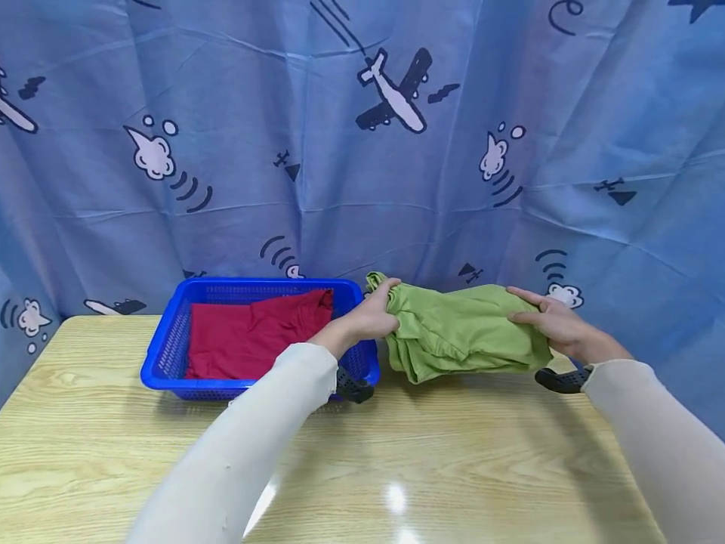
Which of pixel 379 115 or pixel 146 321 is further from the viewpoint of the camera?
pixel 146 321

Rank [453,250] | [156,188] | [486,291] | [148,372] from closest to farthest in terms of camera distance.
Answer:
[148,372]
[156,188]
[486,291]
[453,250]

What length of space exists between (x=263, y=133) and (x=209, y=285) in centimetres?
33.3

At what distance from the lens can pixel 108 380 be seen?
1.876ft

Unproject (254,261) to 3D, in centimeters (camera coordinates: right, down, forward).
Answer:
(-21.7, -2.3, 69.8)

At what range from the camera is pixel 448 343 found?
61.4cm

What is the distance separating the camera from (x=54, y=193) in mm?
544

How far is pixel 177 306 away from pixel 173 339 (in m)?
0.06

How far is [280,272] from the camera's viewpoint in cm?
71.8

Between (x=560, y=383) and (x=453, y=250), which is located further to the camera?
(x=453, y=250)

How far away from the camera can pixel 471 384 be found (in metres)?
0.68

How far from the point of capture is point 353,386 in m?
0.42

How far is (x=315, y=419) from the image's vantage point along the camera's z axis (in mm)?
585

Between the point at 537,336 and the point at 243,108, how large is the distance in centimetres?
59.3

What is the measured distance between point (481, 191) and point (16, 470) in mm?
870

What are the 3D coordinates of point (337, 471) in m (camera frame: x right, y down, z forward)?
(-0.037, 0.315, 0.514)

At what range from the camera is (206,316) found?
2.147 ft

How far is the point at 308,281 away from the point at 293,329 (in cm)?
11.0

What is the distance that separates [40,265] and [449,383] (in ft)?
2.64

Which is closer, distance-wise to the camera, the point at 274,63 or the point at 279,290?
the point at 274,63

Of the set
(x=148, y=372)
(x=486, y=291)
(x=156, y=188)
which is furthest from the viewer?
(x=486, y=291)

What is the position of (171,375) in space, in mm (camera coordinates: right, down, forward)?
(-308, 185, 546)

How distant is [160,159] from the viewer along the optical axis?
53.3 cm
